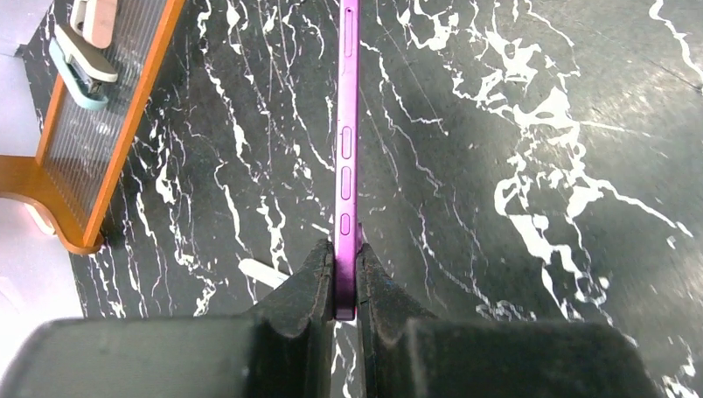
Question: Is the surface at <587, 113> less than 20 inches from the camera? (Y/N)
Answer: Y.

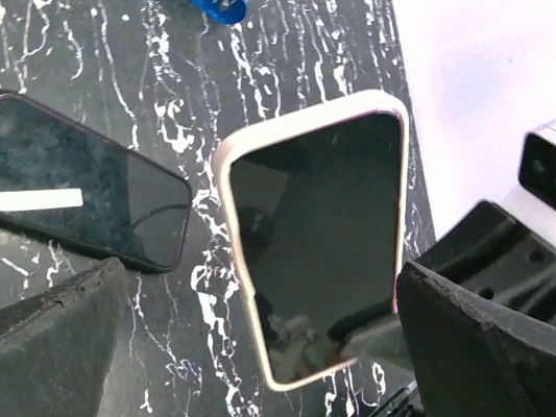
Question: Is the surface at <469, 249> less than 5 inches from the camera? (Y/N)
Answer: N.

